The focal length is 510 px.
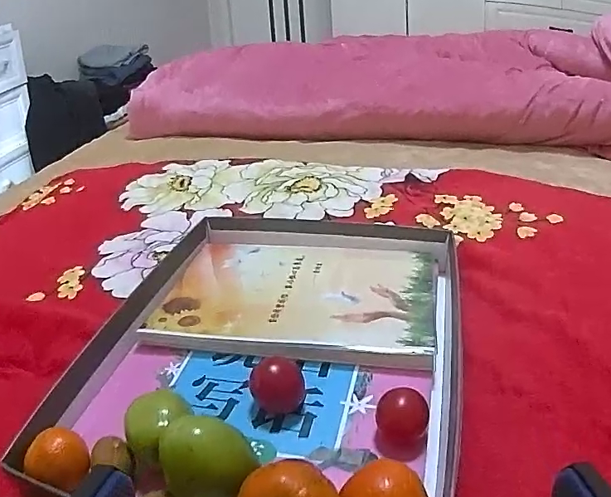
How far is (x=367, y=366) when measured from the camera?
0.308 metres

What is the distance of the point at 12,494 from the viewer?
9.00 inches

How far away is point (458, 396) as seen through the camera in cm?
24.0

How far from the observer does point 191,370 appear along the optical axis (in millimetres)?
318

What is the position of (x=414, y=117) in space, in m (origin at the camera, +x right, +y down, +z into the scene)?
(0.159, -0.200, 0.739)

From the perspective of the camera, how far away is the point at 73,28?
209.8cm

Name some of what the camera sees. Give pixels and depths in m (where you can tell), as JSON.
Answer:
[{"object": "book", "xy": [307, 291], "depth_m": 0.379}, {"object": "shallow grey tray", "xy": [447, 322]}, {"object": "rumpled pink duvet", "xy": [560, 105], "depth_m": 0.685}]

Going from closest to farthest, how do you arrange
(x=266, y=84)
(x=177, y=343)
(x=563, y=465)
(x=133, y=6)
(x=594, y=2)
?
(x=563, y=465) → (x=177, y=343) → (x=266, y=84) → (x=594, y=2) → (x=133, y=6)

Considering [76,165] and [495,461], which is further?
[76,165]

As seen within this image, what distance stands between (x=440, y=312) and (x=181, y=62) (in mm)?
805

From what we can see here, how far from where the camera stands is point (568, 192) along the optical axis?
50.7 centimetres

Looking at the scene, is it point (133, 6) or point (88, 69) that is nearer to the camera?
point (88, 69)

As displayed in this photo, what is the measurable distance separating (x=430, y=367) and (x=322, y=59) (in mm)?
726

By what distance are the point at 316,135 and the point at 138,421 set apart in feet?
2.021

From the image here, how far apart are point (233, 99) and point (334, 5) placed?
2019 mm

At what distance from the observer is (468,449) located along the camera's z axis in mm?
242

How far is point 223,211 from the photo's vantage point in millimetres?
524

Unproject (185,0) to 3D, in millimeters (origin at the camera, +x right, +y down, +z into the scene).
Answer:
(-796, -1630, 2977)
